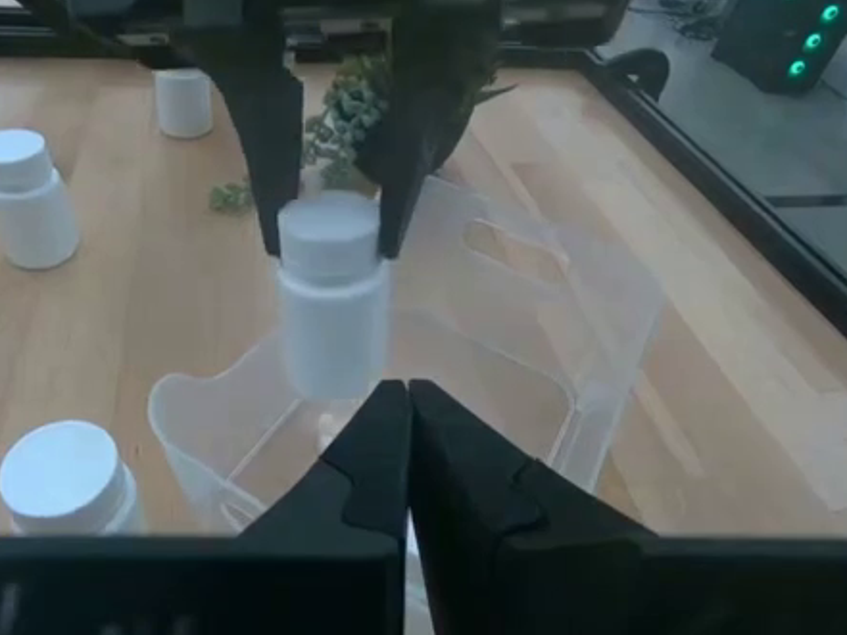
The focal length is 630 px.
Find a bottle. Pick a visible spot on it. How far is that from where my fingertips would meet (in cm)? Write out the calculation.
Where the fingertips would meet: pixel (412, 421), depth ≈ 10.9 cm
Bottle: pixel (20, 179), depth ≈ 32.6 cm
Ahead = object depth - fingertip depth = 32.6 - 10.9 = 21.7 cm
Right of the fingertips ≈ -18.4 cm
Down from the fingertips ≈ -9.0 cm
Total distance = sqrt(ahead^2 + right^2 + down^2) = sqrt(21.7^2 + (-18.4)^2 + (-9.0)^2) = 29.8 cm
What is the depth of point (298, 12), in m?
0.212
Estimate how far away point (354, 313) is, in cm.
21.5
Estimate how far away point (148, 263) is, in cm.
37.4
